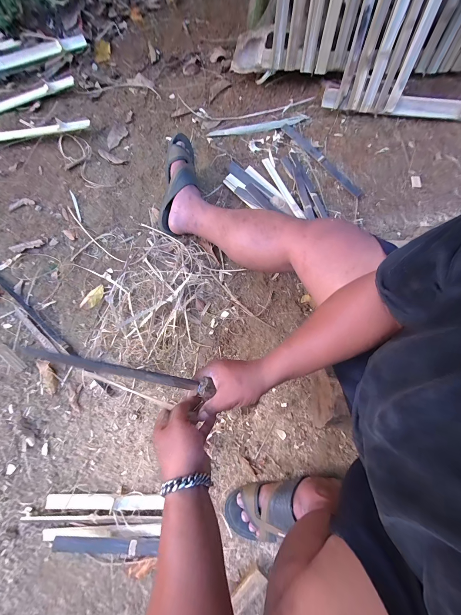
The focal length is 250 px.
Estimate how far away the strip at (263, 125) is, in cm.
79.4
